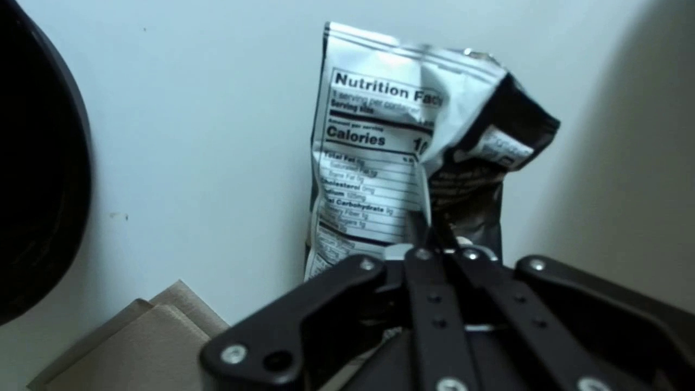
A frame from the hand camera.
Which is closer to the camera if you compare the point at x=511, y=110 and the point at x=543, y=106?
The point at x=511, y=110

Give the 3D distance separating the round black bowl located at x=44, y=168 and the point at x=271, y=316. A rough figure will do.
Around 17 centimetres

Distance from camera to the point at x=189, y=351 minus distance to the round black bowl located at x=44, y=168: what is it? A rough figure will do.
Around 4 centimetres

Is the point at x=629, y=109 less than 14 centimetres away from where the picture was taken?
Nope

What's the camera's distance to the point at x=289, y=240? A rough figure will do.
Around 22 centimetres

In this picture, how far from the camera is the point at x=271, y=316? A rough figure will do.
Around 10 centimetres

